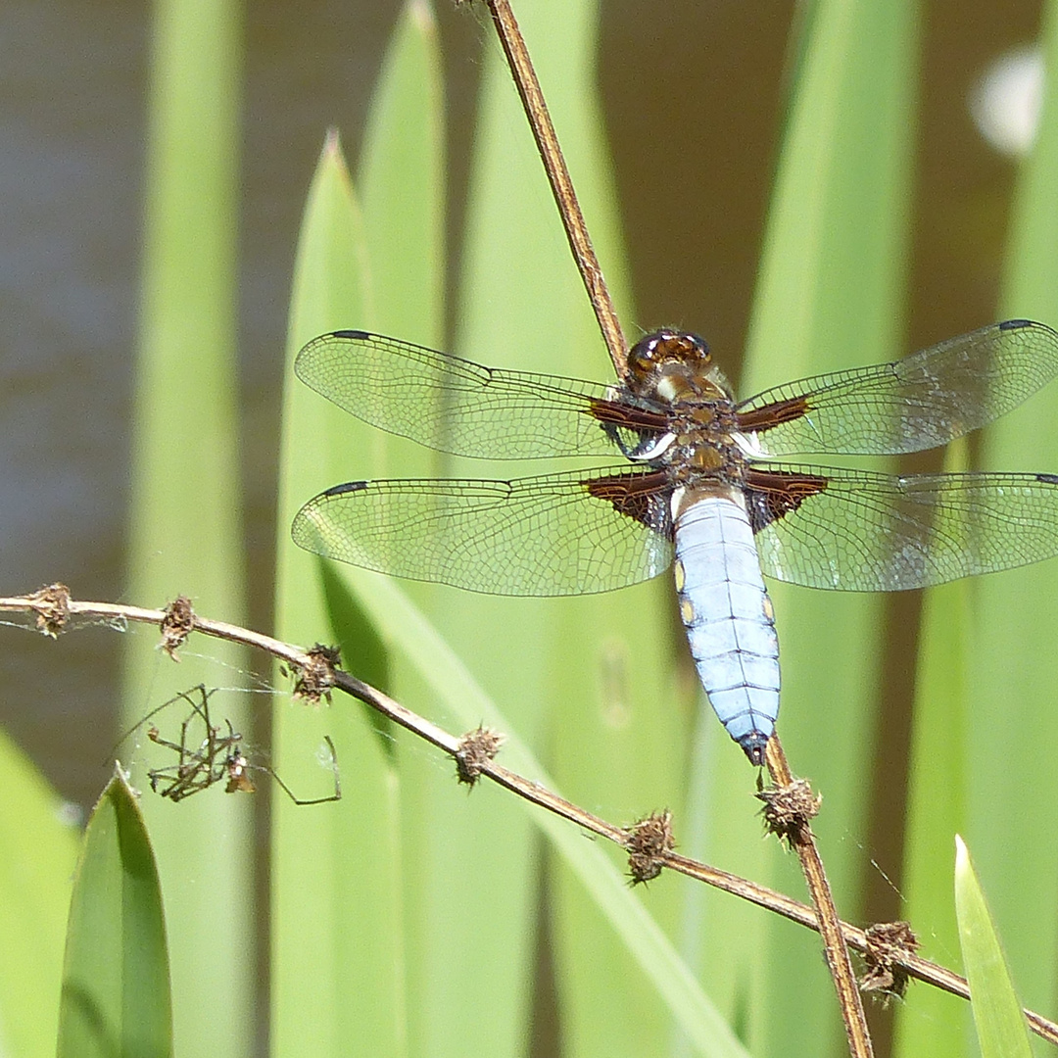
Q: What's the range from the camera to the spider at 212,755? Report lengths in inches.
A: 6.8 in
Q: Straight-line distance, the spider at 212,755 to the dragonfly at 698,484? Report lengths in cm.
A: 6.1 cm
